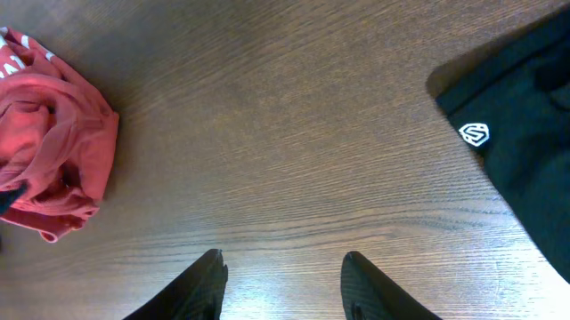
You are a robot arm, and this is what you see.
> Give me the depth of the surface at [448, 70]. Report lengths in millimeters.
197 mm
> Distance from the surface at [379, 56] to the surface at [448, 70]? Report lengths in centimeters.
4.7 cm
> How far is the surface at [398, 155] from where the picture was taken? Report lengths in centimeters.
22.2 cm
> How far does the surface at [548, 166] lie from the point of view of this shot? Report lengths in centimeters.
17.9 cm
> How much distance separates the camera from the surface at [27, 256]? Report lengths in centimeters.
50.8 cm
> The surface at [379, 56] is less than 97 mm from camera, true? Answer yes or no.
no
